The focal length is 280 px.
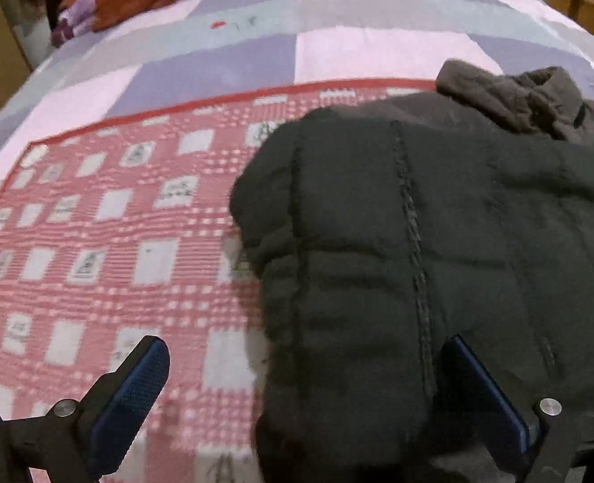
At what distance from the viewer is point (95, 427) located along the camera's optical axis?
1.85 inches

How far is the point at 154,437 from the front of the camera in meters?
0.121

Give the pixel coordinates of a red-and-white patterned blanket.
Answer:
(97,249)

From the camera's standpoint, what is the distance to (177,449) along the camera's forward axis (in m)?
0.118

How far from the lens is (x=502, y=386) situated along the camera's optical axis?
6.0 cm

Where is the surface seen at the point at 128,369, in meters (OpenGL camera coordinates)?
(-0.056, -0.043, -0.075)

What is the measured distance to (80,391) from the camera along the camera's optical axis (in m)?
0.135

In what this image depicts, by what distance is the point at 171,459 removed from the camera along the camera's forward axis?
114 millimetres

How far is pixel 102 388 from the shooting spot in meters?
0.062

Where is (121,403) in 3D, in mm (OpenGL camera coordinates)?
(-52, -48, -62)

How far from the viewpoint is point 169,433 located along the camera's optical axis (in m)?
0.123
